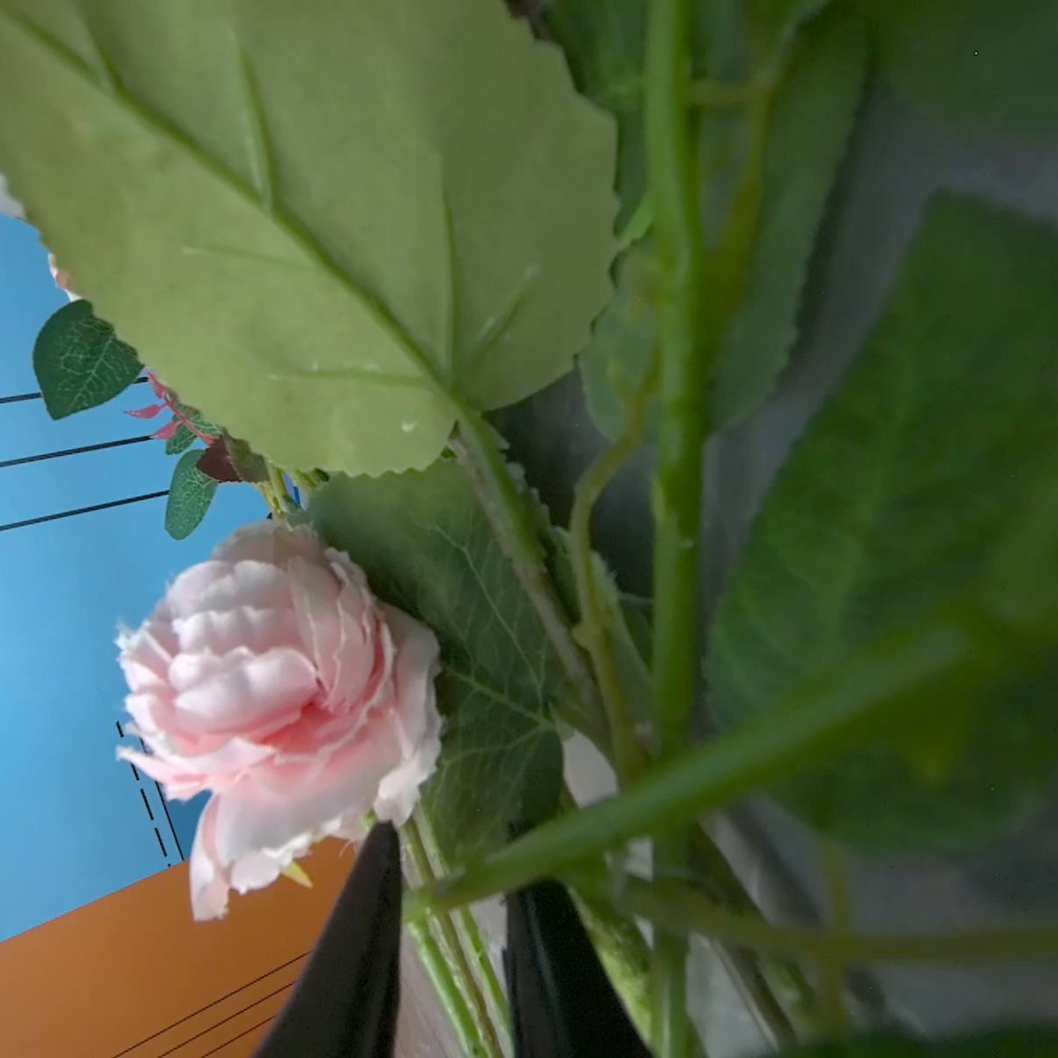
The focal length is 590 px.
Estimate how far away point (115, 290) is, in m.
0.081
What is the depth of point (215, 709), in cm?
9.9
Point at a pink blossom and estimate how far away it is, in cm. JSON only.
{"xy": [279, 674], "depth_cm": 10.1}
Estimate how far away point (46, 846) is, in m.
0.462
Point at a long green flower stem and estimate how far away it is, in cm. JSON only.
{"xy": [638, 897], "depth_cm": 8.6}
